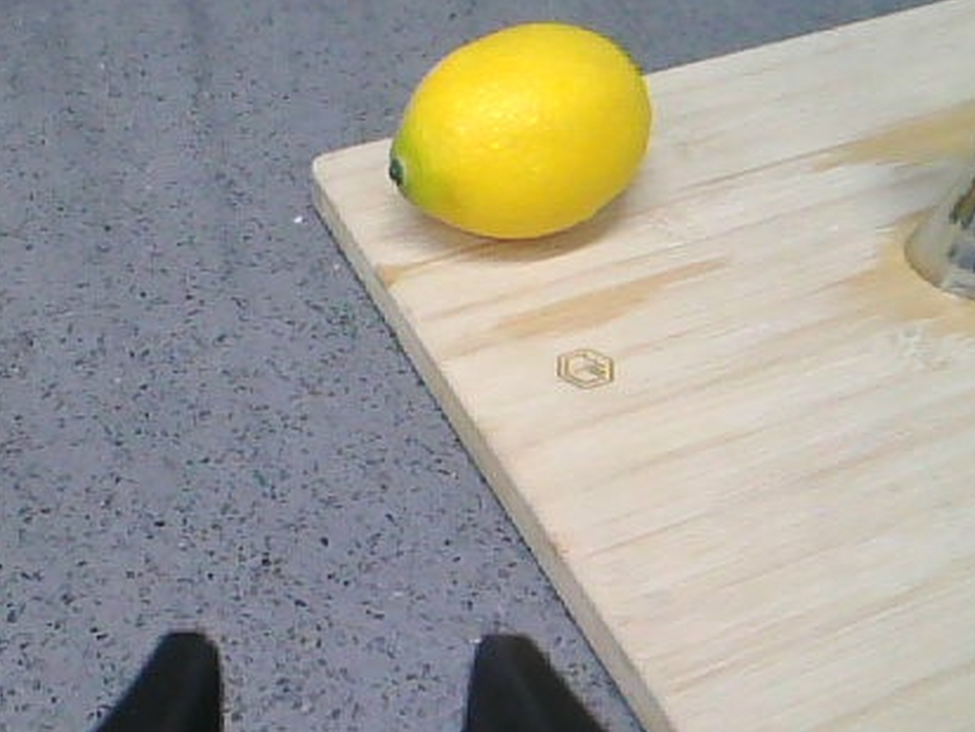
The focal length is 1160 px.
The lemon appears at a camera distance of 34.1 cm.
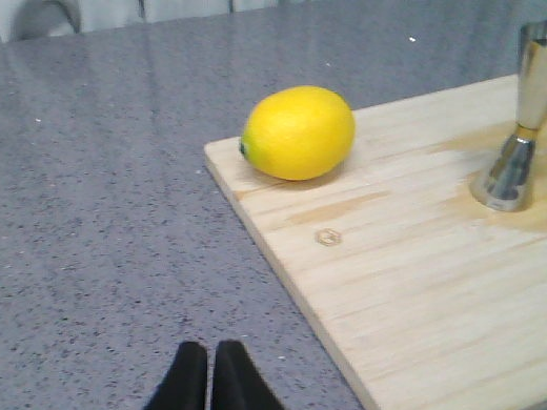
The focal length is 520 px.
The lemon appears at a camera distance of 34.3 cm.
